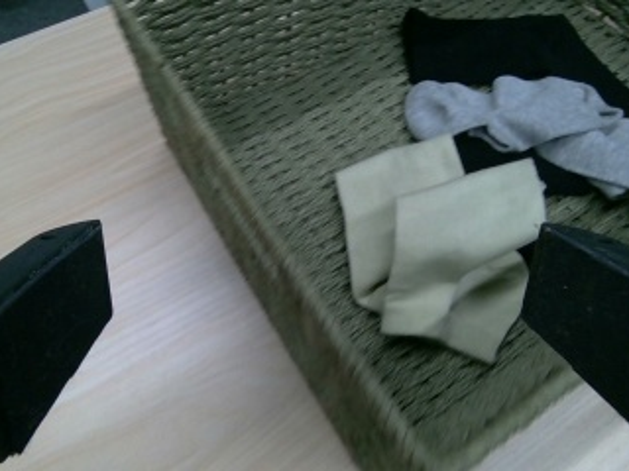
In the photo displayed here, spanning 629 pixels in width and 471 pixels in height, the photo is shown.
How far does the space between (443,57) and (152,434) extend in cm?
33.7

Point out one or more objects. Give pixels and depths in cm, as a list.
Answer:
- beige sock [445,244]: 23.1 cm
- black cloth [498,46]: 35.6 cm

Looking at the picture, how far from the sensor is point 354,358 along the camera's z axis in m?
0.13

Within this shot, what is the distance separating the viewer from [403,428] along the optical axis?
125 millimetres

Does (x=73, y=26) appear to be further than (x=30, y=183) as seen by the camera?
Yes

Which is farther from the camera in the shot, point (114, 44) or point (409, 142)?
point (114, 44)

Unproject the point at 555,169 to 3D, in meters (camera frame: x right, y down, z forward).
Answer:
(0.162, -0.044, 0.297)

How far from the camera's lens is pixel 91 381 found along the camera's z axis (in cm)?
23.6

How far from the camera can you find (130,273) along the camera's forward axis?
0.872 feet

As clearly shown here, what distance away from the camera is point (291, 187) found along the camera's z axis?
0.965 feet

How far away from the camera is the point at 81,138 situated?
0.31 m

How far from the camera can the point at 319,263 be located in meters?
0.27

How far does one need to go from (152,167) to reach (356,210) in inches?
5.92

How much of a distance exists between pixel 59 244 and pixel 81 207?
24.0 centimetres

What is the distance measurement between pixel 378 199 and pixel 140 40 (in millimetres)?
162

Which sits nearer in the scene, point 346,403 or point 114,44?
point 346,403

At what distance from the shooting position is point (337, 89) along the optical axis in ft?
1.10

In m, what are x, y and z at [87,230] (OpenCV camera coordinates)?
(-0.046, -0.001, 0.083)
